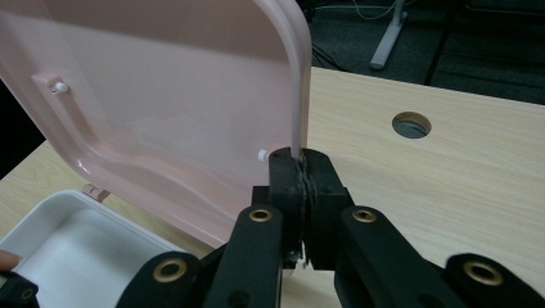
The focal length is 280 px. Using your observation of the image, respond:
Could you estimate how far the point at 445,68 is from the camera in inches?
50.26

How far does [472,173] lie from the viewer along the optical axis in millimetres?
322

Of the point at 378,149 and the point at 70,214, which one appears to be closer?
the point at 70,214

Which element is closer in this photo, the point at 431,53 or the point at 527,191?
the point at 527,191

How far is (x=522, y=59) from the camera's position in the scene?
1234 mm

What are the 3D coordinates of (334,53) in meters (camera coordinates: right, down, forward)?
(0.334, -0.535, 1.483)

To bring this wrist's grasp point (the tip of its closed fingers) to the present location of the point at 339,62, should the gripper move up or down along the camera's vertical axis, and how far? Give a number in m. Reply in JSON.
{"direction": "up", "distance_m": 0.477}

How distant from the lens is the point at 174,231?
33.4 centimetres

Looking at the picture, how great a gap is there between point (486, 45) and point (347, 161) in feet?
4.712

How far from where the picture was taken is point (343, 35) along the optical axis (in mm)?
1559

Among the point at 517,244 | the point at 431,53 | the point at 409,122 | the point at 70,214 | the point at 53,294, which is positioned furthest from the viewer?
the point at 431,53

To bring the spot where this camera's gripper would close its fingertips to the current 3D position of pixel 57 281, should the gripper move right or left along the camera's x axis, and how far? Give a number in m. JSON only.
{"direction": "left", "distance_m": 0.179}

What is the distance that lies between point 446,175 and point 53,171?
54.9cm

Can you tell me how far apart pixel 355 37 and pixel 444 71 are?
1.619 ft

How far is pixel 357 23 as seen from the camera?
1598mm

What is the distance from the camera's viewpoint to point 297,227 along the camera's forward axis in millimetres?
81

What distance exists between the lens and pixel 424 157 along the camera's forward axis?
34.4 centimetres

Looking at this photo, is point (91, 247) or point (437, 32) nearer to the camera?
point (91, 247)

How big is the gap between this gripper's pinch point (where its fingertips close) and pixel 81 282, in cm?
21.6

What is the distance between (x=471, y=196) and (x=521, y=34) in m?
1.544

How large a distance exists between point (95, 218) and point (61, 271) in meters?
0.046

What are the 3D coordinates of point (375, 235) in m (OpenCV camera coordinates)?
(0.024, 0.019, 0.063)

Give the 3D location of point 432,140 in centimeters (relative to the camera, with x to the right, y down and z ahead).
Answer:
(20.5, -1.7, 35.6)

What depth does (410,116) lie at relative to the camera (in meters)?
0.391

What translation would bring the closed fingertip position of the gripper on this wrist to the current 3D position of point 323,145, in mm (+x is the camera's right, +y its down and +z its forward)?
(60, -17, 266)

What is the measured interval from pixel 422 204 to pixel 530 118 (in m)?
0.196

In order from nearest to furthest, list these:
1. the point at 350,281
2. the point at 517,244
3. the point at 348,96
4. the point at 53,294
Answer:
the point at 350,281, the point at 53,294, the point at 517,244, the point at 348,96
